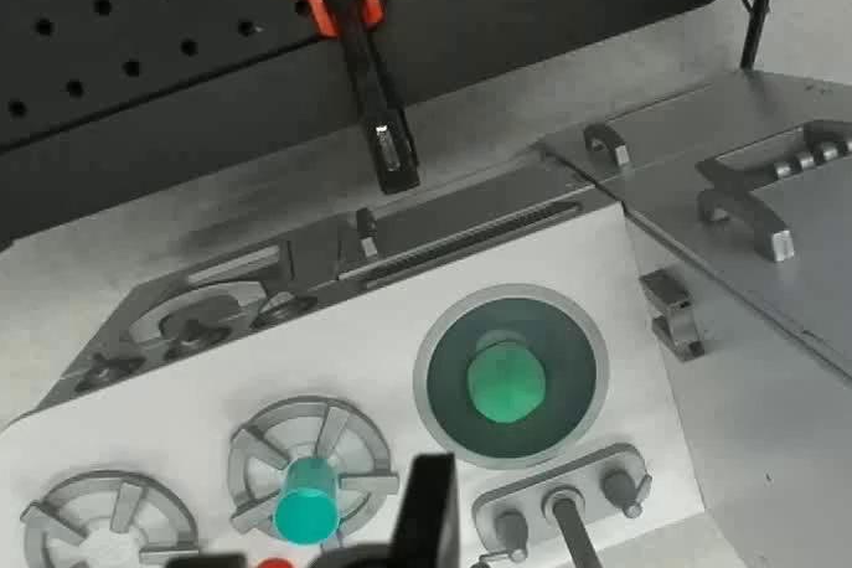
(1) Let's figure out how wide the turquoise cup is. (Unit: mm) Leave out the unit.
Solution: 44
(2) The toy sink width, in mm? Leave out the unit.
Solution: 159
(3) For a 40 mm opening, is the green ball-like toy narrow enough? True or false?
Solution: False
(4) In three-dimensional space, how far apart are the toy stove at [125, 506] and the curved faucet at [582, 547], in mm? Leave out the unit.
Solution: 359
